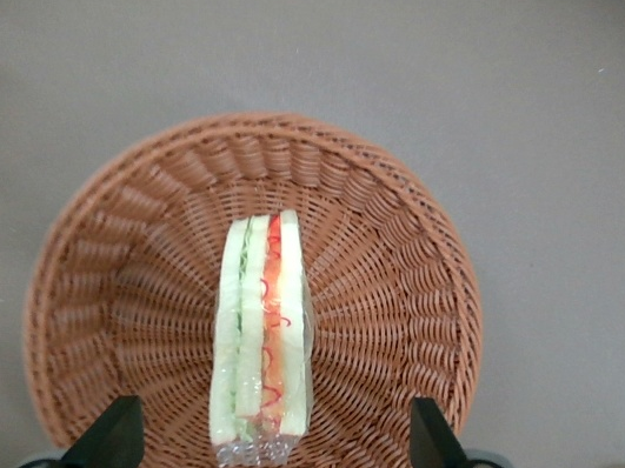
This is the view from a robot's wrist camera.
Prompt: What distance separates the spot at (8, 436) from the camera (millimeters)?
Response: 332 mm.

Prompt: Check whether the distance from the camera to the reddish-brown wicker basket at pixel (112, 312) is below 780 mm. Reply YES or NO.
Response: YES.

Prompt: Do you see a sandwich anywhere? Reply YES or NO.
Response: YES.

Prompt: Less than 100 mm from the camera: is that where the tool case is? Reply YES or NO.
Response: No tool case in view.

